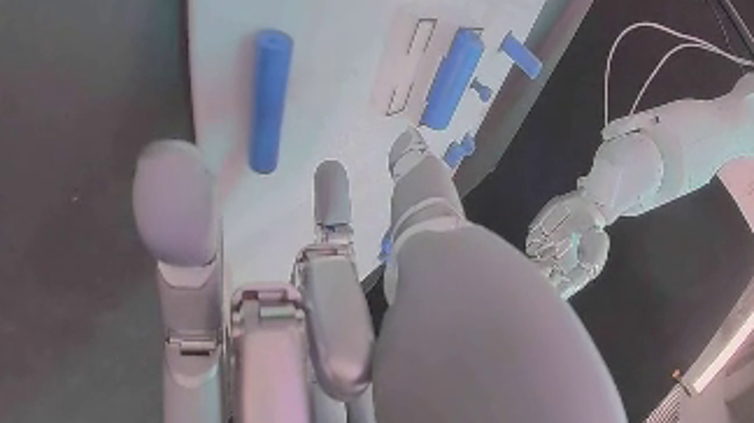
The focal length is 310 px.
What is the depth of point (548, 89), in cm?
68.1
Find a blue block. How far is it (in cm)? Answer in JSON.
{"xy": [271, 49], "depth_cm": 9.1}
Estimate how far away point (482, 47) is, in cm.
17.9
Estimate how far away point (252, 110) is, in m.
0.107
